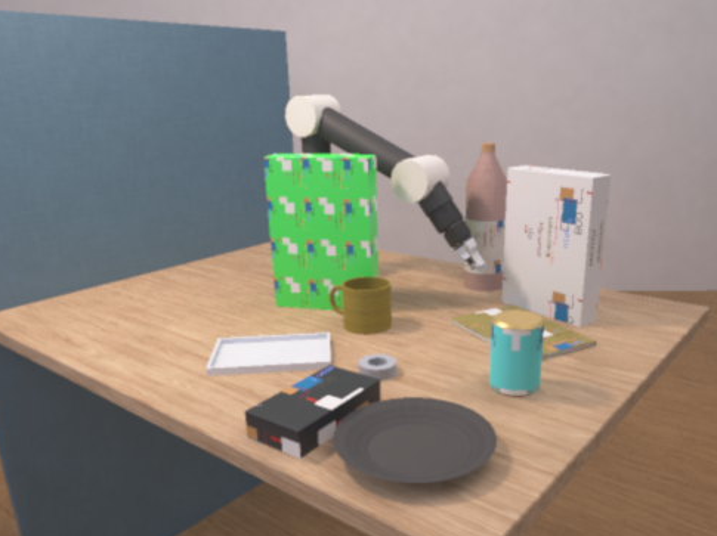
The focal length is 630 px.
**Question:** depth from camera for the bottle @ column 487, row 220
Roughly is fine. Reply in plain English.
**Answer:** It's roughly 1.3 metres from the lens.

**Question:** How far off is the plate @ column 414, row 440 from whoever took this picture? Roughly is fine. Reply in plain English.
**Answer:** It's 0.8 metres away.

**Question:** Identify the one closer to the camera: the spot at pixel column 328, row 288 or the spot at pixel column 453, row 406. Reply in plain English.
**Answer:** Going with the spot at pixel column 453, row 406.

